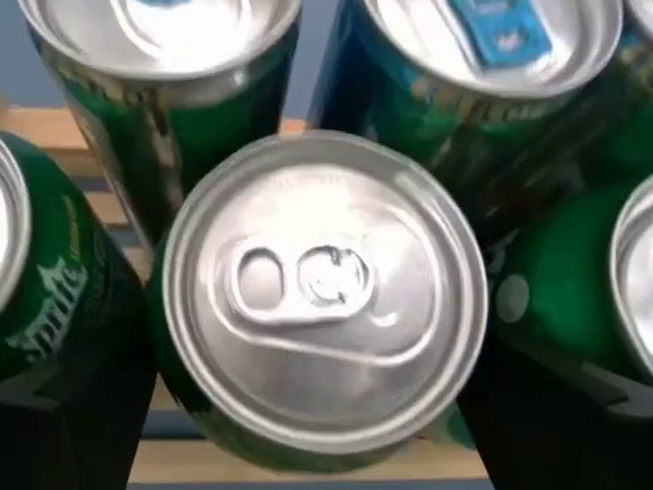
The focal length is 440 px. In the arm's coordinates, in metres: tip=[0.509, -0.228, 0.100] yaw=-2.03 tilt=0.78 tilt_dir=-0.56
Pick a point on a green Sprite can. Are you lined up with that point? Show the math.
Green Sprite can: at (320, 293)
Going straight down, the gripper lands at: (305, 323)
Offset right in the image ≈ -0.006 m (as if seen from straight overhead; perspective puts the point's pixel right of the landing spot)
Offset up in the image ≈ -0.006 m (as if seen from straight overhead; perspective puts the point's pixel above the landing spot)
Image right, in the arm's axes = (cos(yaw), sin(yaw)) = (cos(-2.03), sin(-2.03)) = (-0.443, -0.896)
Image up, in the arm's axes = (-sin(yaw), cos(yaw)) = (0.896, -0.443)
Move = offset right × image right + offset up × image up = -0.006 × (-0.443, -0.896) + (-0.006) × (0.896, -0.443) = (-0.003, 0.008) m
New position = tip + move = (0.509, -0.228) + (-0.003, 0.008) = (0.506, -0.220) m
Distance to move = √((-0.003)² + 0.008²) = 0.009 m
Lined up (within 0.02 m)? 0.009 < 0.02, so yes
